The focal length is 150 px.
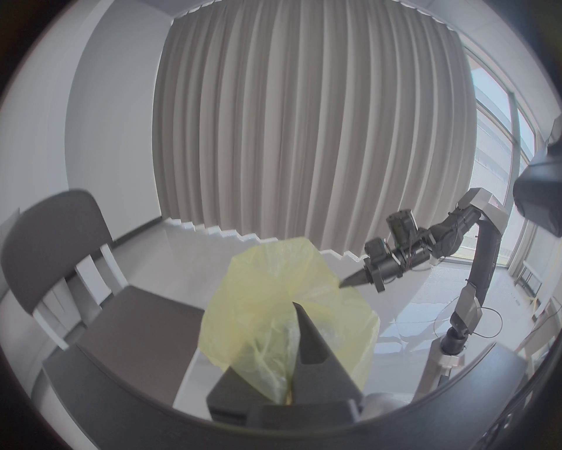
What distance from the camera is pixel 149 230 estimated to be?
151.5 cm

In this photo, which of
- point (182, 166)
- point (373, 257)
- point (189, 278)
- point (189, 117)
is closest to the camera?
point (373, 257)

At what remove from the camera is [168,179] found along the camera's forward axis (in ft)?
4.902

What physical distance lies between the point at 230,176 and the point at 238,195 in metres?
0.210

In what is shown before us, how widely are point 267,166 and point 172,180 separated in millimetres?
1177

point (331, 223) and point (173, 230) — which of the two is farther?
point (173, 230)

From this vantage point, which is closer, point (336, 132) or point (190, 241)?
point (336, 132)

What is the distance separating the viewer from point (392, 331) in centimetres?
70.0

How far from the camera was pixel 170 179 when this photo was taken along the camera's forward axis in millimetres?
1497

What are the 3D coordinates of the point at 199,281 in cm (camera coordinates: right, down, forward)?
(-60.0, 40.2, 99.0)

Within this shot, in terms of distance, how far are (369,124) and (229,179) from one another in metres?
1.309

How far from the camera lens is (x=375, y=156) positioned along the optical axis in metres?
1.040

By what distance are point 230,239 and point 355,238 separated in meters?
1.258

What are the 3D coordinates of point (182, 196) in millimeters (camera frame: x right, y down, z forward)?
(-1143, -346, 1550)

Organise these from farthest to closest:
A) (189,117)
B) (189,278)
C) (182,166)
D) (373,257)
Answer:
(182,166) → (189,117) → (189,278) → (373,257)

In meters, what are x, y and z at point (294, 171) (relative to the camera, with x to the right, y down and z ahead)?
(0.103, -0.453, 1.223)

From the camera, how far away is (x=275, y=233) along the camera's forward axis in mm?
1570

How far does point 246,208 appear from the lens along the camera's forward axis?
147.3 cm

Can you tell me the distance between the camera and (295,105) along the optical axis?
982mm

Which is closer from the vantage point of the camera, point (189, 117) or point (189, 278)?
point (189, 278)

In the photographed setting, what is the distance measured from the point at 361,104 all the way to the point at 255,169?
3.399 ft

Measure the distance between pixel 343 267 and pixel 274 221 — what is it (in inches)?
30.94

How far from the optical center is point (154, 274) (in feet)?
3.107
